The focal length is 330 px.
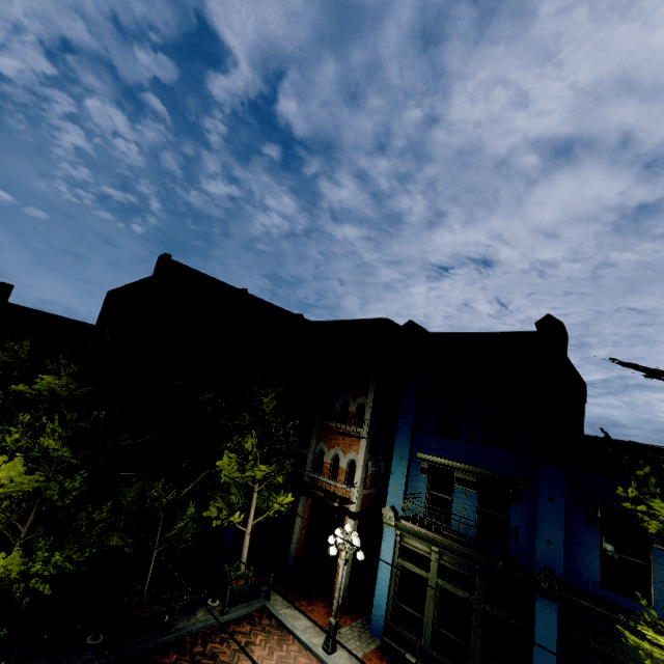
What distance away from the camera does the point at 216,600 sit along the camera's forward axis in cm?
1184

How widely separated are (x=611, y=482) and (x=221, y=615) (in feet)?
41.9

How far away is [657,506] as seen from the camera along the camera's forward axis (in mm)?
5293

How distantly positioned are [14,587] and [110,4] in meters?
119

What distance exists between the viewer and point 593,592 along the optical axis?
8.70 meters

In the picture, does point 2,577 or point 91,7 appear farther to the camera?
point 91,7

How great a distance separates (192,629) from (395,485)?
26.2ft

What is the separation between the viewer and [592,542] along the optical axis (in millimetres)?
8992

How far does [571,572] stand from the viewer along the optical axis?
9.10m

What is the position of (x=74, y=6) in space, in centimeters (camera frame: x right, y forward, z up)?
(-5878, 7569, 7415)

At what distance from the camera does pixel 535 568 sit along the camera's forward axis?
942 centimetres

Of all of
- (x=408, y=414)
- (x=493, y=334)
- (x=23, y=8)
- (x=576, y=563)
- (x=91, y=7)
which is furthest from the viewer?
(x=91, y=7)

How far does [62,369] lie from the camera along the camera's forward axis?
25.5ft

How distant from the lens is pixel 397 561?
12.1 meters

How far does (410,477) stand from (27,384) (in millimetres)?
12278

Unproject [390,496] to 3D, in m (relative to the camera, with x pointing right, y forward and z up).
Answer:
(2.27, 12.84, -6.36)

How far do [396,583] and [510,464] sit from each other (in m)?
6.02

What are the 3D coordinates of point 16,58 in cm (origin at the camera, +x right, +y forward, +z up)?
(-7048, 7406, 6099)

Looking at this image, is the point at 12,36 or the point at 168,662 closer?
the point at 168,662

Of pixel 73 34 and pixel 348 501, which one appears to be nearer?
pixel 348 501

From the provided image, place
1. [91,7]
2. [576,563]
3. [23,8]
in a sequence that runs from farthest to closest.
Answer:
1. [91,7]
2. [23,8]
3. [576,563]

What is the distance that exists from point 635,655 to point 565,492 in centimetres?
352

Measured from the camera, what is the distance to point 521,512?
33.5ft
